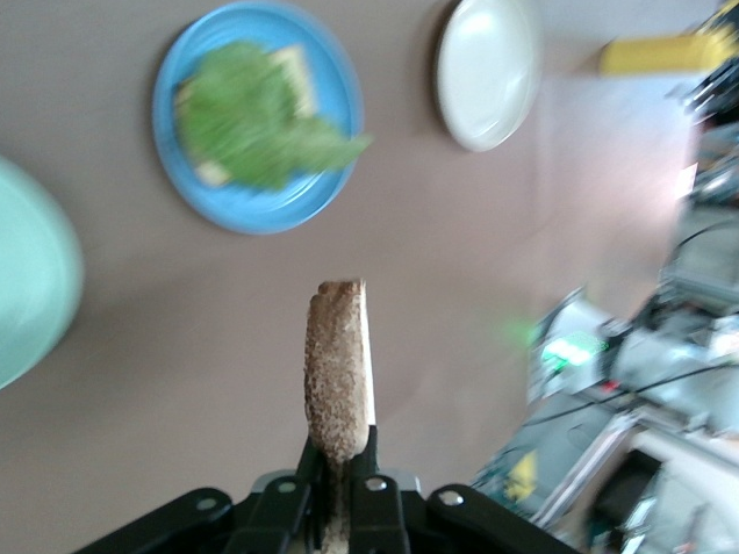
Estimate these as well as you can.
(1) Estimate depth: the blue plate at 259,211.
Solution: 45.3 centimeters.
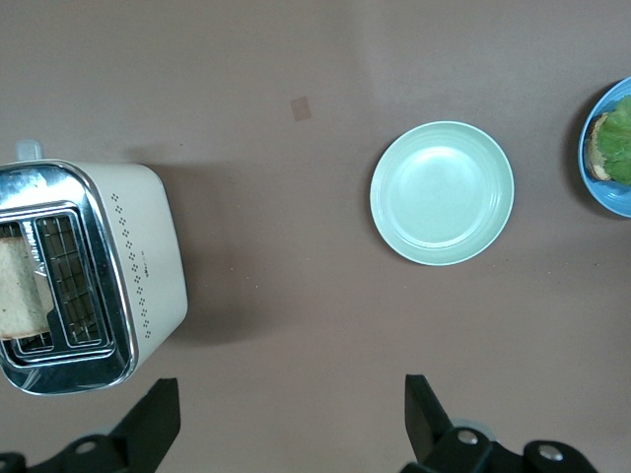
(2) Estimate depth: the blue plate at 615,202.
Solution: 53.3 centimeters.
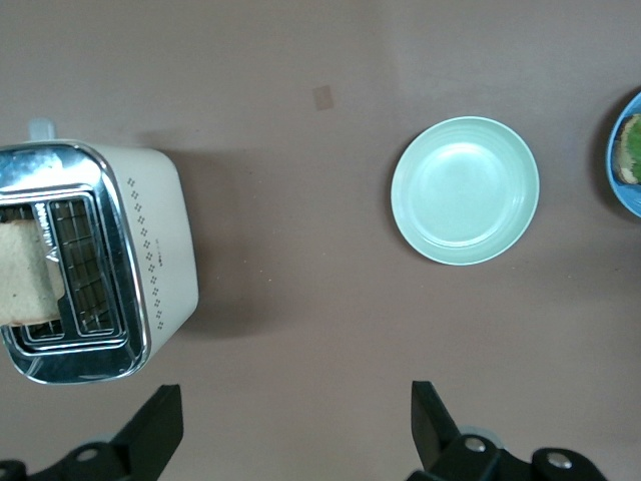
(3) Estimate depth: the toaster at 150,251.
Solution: 41.8 centimeters.
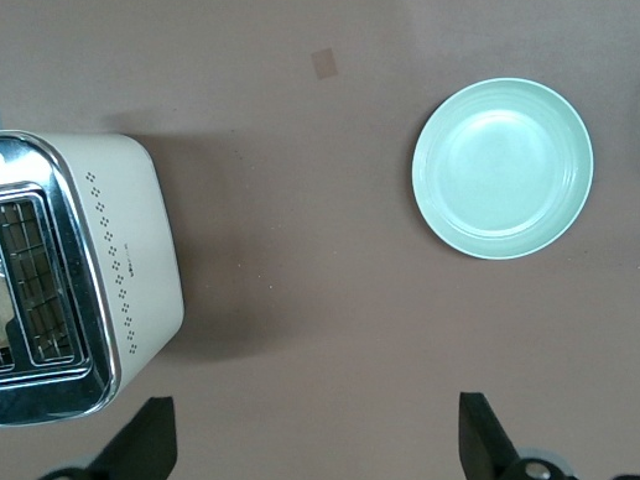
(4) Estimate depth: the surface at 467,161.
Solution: 52.9 centimeters.
